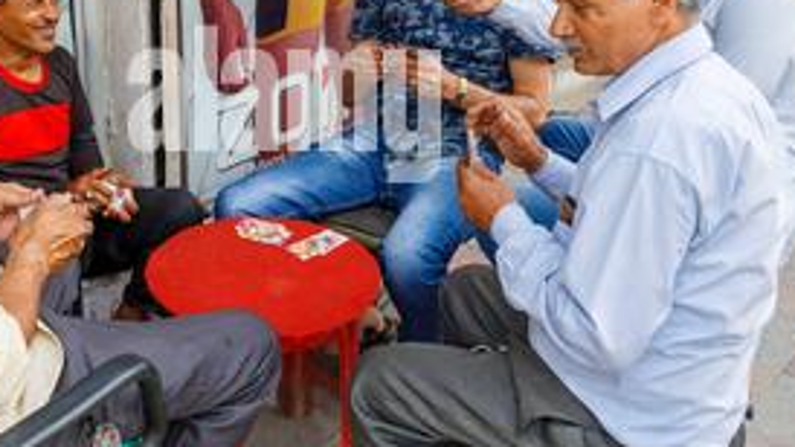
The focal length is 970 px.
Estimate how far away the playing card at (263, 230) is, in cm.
251.5
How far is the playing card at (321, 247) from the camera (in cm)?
244.3
